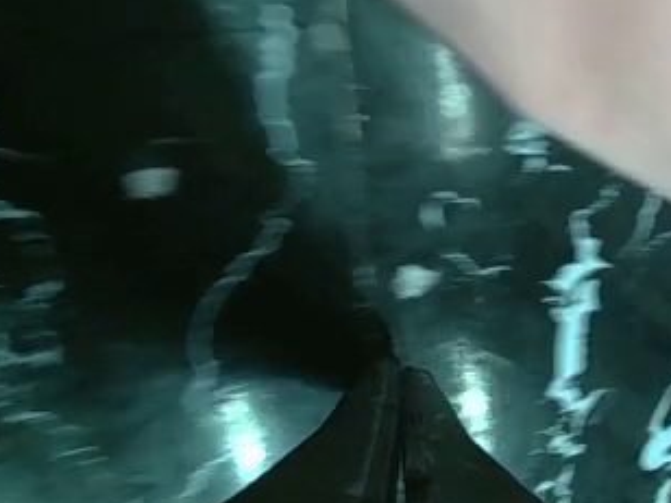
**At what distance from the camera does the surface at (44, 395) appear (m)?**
Roughly 0.125 meters from the viewpoint.

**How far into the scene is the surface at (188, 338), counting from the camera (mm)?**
Approximately 130 millimeters.

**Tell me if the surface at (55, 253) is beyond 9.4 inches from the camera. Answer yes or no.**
no

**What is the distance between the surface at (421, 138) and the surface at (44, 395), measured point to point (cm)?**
Just about 6.7 centimeters.

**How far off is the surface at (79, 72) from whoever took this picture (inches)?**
Approximately 4.1 inches.

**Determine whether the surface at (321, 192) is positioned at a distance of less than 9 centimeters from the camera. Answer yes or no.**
no

